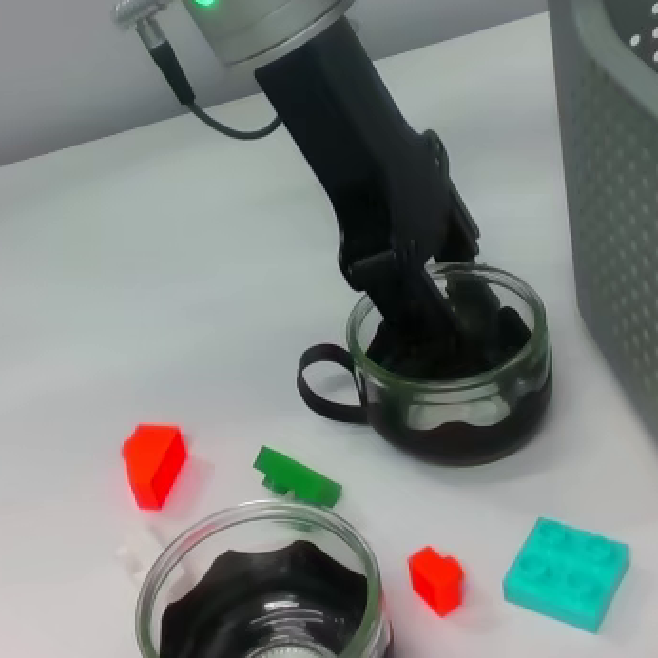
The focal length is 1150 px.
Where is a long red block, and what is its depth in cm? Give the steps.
Location: (154, 451)
Endpoints: (148, 425), (165, 499)
Span in the image = √((165 - 148)² + (499 - 425)²) = 76 px
True span ≈ 3.1 cm
Distance = focal length × true span / span in the image = 1150 × 3.1 / 76 = 46.9 cm
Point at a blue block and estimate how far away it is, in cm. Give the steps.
Location: (569, 571)
Endpoints: (517, 555), (615, 591)
Span in the image = √((615 - 517)² + (591 - 555)²) = 104 px
True span ≈ 3.2 cm
Distance = focal length × true span / span in the image = 1150 × 3.2 / 104 = 35.4 cm
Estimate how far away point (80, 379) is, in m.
0.535
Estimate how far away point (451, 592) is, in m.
0.384
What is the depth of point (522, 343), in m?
0.440
